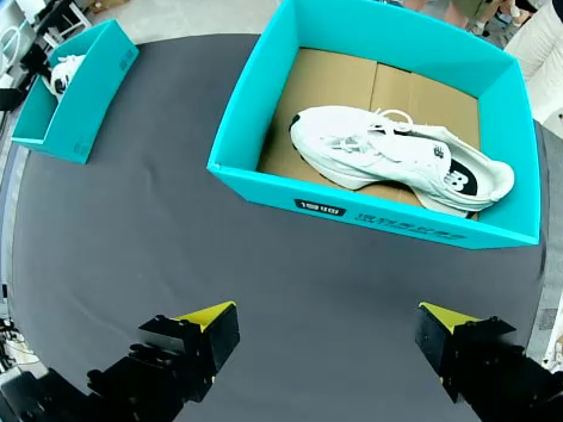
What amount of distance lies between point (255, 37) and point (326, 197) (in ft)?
1.317

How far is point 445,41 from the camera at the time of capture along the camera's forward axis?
25.2cm

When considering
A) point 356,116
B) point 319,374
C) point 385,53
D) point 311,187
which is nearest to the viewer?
point 311,187

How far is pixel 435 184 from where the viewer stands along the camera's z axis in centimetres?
23.7

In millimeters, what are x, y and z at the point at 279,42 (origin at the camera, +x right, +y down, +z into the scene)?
(-13, -233, 293)

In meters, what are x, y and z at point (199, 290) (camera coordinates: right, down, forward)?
(-0.127, 0.117, 0.352)

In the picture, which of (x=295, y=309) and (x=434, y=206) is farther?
(x=295, y=309)

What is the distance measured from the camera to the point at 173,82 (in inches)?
16.61

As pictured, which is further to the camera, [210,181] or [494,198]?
[210,181]

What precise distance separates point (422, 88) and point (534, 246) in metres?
0.368

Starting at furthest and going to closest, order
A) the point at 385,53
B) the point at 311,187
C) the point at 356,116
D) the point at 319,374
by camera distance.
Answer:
the point at 385,53, the point at 319,374, the point at 356,116, the point at 311,187

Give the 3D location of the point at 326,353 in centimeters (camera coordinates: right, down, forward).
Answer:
(5.6, 20.5, 31.4)

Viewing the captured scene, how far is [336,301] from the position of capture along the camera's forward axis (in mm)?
324

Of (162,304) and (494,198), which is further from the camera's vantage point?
(162,304)

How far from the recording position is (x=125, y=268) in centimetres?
37.7

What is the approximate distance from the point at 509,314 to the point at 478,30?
2131mm

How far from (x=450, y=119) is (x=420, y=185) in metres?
0.196

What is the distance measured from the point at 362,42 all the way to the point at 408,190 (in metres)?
0.258

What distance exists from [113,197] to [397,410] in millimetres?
622

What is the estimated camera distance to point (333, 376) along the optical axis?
0.307 metres

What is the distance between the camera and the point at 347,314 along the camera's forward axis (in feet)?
1.047

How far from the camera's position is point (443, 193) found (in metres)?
0.245

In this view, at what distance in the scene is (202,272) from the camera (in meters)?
0.356
